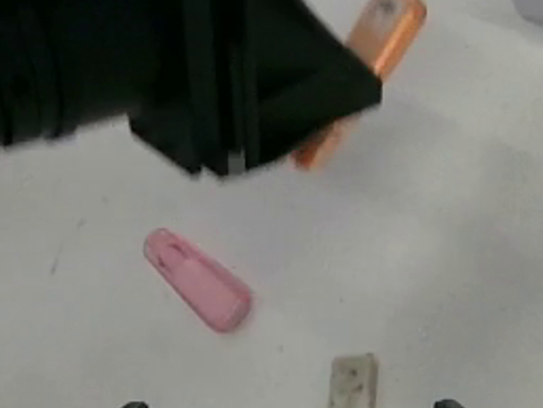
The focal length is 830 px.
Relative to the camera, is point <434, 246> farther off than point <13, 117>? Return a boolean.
true
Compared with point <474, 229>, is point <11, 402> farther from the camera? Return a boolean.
true
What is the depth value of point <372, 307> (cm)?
41.0
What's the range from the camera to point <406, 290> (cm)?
40.5
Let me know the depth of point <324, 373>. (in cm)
40.8
